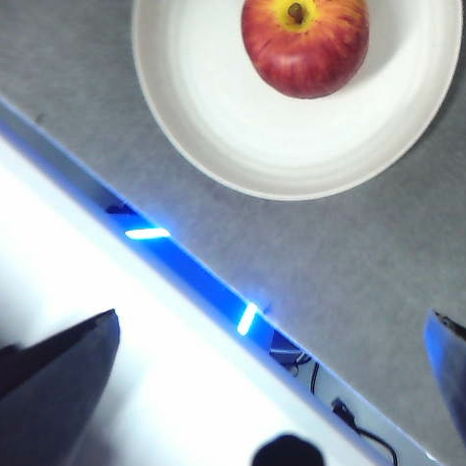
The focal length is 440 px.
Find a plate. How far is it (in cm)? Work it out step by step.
Location: (271, 145)
Opposite edges: (146, 99), (442, 99)
Size in the image = 442 − 146 = 296 px
Real size ≈ 18.6 cm
Depth = focal length × real size / size in the image = 440 × 18.6 / 296 = 27.6 cm
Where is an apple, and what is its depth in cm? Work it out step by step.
Location: (306, 46)
Opposite edges: (246, 49), (366, 49)
Size in the image = 366 − 246 = 120 px
Real size ≈ 6.6 cm
Depth = focal length × real size / size in the image = 440 × 6.6 / 120 = 24.2 cm
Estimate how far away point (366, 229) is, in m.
0.309
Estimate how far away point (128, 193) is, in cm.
32.8
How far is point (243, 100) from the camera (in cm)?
30.2
